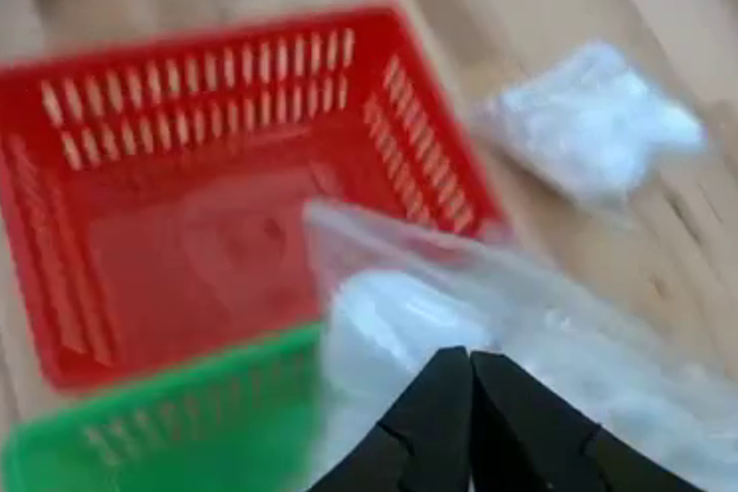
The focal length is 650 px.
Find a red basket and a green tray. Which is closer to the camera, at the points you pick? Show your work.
Red basket: pixel (165, 141), depth ≈ 26.0 cm
Green tray: pixel (197, 435), depth ≈ 22.2 cm
Comparison: 22.2 < 26.0
Closer to the camera: green tray
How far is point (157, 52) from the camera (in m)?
0.224
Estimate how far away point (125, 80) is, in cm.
22.8
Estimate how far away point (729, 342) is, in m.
0.300
